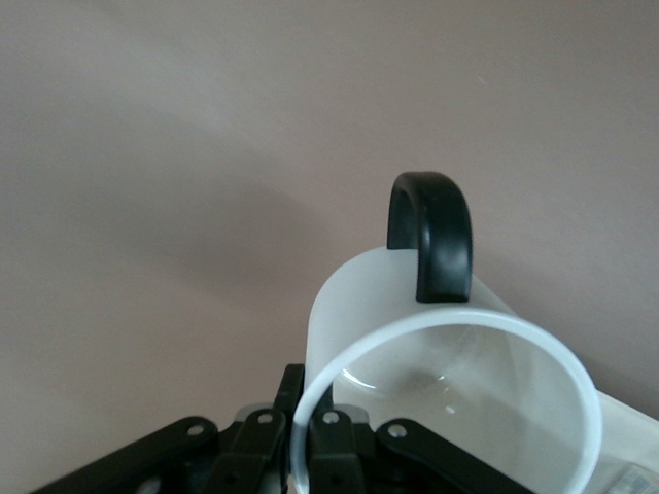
(1) Which lies at the greater depth: the spot at <182, 305> or the black handle at <430, 235>?
Solution: spot at <182, 305>
(2) Where along the depth axis is the spot at <72, 176>, counting from the camera? Answer in centimetres.
Solution: 36.0
(3) depth of the spot at <423, 180>
Answer in centimetres.
Solution: 13.0
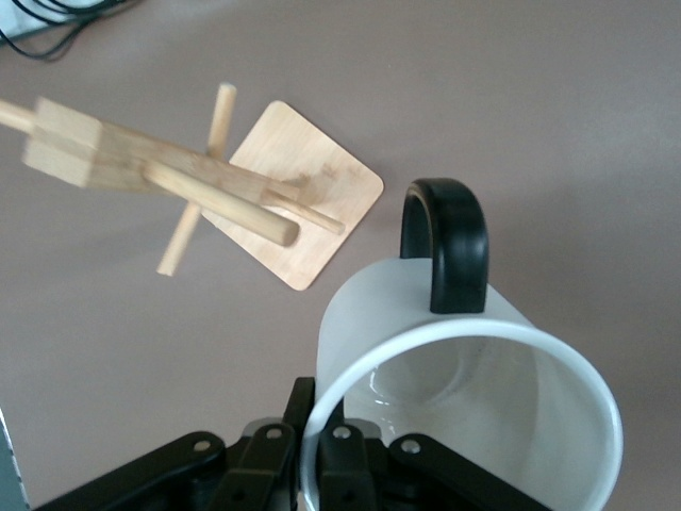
(4) Which lies at the greater depth: the spot at <649, 270> or the cup at <468, 363>?
Solution: spot at <649, 270>
(5) Where along the depth axis is the spot at <448, 160>, counting from the camera? Answer in centimetres.
Solution: 45.5
(6) depth of the spot at <441, 80>
Answer in centimetres.
Solution: 44.8
